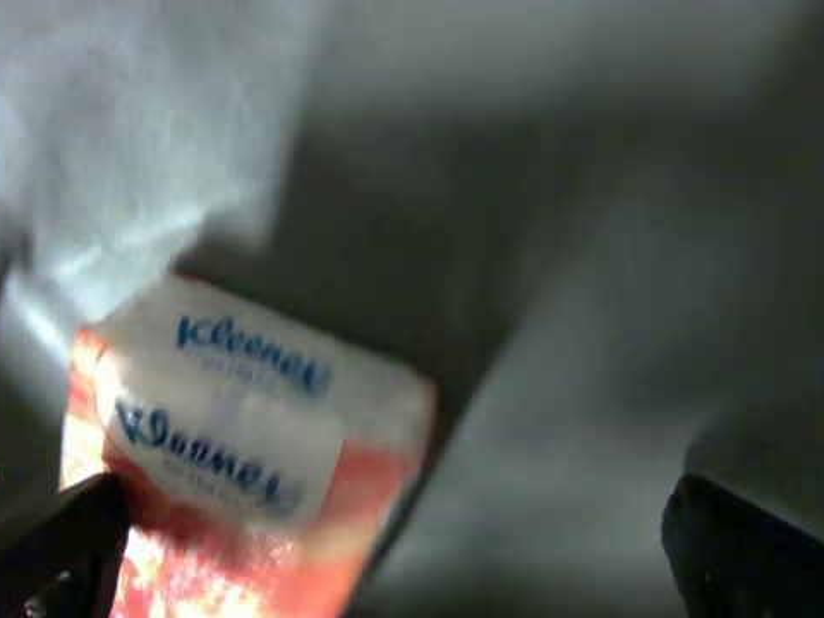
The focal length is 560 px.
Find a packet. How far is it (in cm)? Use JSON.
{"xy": [254, 423], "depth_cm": 8.1}
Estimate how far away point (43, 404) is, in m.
0.121
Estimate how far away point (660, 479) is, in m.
0.098
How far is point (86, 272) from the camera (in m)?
0.104
